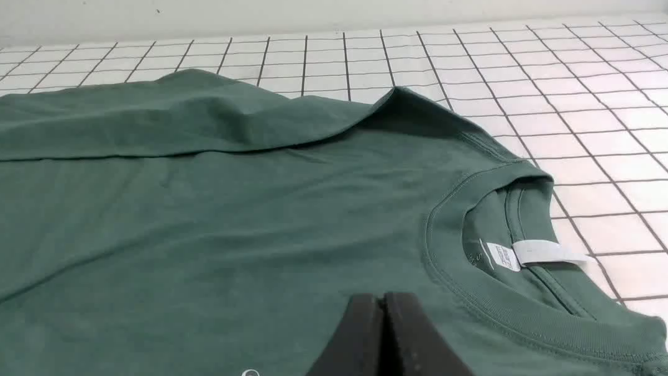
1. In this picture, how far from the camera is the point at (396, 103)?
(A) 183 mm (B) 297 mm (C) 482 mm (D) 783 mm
C
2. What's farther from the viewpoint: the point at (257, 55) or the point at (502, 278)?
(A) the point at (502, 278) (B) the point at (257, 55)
B
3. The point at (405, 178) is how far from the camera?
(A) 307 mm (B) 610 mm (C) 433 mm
C
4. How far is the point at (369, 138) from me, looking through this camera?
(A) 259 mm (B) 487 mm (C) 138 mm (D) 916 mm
B
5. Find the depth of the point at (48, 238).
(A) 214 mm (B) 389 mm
B
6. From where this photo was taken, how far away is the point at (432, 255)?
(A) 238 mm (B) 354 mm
B
